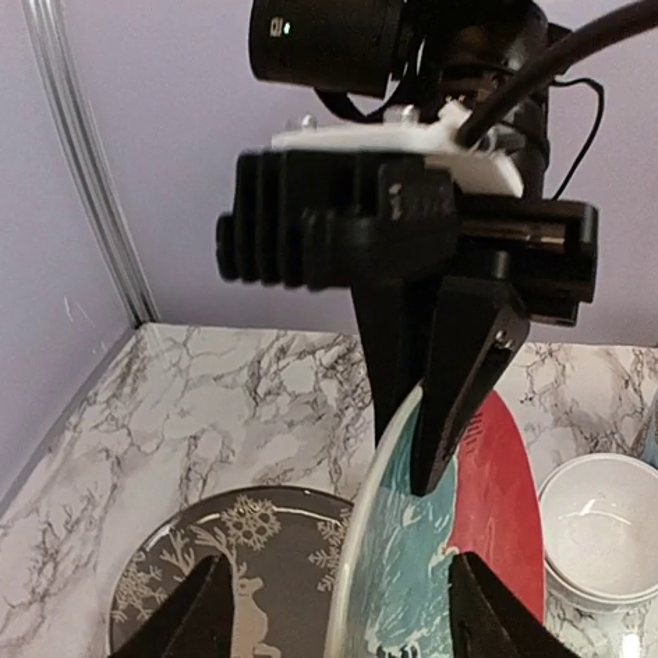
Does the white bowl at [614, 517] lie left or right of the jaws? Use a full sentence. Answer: To line up with the white bowl at [614, 517], the gripper must shift right.
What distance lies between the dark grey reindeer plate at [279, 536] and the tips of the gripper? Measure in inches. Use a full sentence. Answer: Measured at the fingertips, my distance to the dark grey reindeer plate at [279, 536] is 9.8 in.
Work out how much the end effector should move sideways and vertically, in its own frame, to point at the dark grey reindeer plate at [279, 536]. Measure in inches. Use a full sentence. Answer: To line the gripper up with the dark grey reindeer plate at [279, 536] in its own frame, it should move 1.7 in to the left and 7.0 in down.
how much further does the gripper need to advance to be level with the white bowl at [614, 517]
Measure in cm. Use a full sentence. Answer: Projected onto the approach axis, the distance from the fingertips to the white bowl at [614, 517] comes to 14.7 cm.
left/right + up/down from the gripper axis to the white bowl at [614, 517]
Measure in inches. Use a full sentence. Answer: Aligning the claw with the white bowl at [614, 517] in gripper coordinates takes 8.0 in to the right and 6.2 in down.
